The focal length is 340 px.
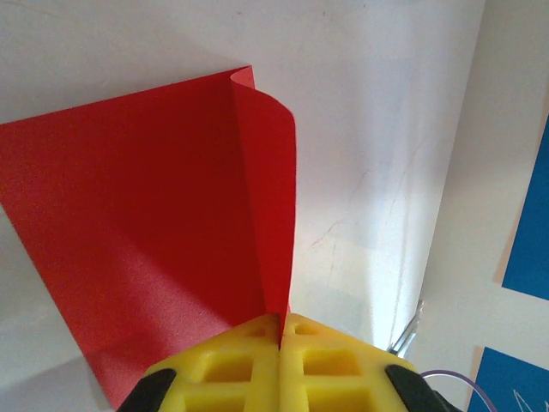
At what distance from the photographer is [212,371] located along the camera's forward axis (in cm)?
7.1

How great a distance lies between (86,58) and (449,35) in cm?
43.2

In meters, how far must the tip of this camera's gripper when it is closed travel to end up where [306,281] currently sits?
0.13

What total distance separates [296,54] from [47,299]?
0.14 metres

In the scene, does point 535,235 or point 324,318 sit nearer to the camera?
point 324,318

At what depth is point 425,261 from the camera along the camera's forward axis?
609mm

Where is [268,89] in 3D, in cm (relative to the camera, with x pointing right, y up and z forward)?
(-0.3, 5.1, 14.9)

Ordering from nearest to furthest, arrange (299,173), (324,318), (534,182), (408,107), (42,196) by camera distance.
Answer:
(42,196) < (299,173) < (324,318) < (408,107) < (534,182)

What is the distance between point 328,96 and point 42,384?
179 mm

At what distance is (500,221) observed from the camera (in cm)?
61.2

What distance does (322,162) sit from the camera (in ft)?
0.67

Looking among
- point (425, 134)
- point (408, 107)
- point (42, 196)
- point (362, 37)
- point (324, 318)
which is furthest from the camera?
point (425, 134)

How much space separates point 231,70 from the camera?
5.03 inches

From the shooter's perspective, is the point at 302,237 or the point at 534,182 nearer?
the point at 302,237

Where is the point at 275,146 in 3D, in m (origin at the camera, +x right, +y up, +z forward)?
(0.000, 0.023, 0.129)

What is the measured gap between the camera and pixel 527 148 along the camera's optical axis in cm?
58.0

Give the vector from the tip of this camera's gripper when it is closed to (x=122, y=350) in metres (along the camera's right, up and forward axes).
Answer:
(-0.053, -0.014, 0.020)

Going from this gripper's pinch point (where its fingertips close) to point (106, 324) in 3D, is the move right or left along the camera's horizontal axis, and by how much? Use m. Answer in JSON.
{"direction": "left", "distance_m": 0.055}

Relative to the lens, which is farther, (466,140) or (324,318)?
(466,140)

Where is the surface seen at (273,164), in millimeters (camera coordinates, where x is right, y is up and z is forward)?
(-1, 16, 132)

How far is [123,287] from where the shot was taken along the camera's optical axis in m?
0.11

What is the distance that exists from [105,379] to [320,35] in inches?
6.98

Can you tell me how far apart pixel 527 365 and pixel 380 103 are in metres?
0.63

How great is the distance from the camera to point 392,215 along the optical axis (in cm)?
35.9

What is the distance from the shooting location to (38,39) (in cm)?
7.8

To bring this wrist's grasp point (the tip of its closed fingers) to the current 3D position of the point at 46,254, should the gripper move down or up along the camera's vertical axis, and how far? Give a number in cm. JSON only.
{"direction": "up", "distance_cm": 2.2}

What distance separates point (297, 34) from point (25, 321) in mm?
151
